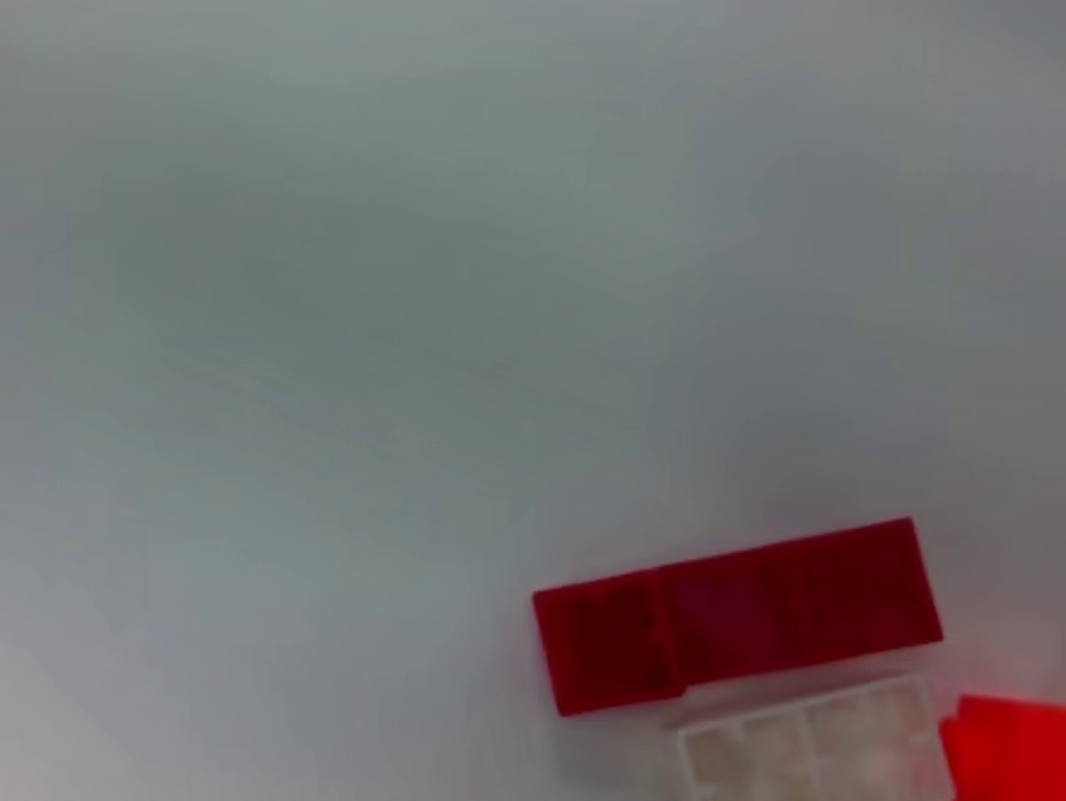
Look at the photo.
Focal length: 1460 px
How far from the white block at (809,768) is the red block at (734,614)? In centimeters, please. Approx. 2.0 centimeters.
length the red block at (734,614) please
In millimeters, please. Approx. 50 millimeters.
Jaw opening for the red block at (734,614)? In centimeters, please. Approx. 1.6 centimeters.
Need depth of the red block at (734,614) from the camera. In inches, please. Approx. 7.4 inches.
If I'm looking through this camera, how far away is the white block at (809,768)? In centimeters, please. Approx. 18.3 centimeters.
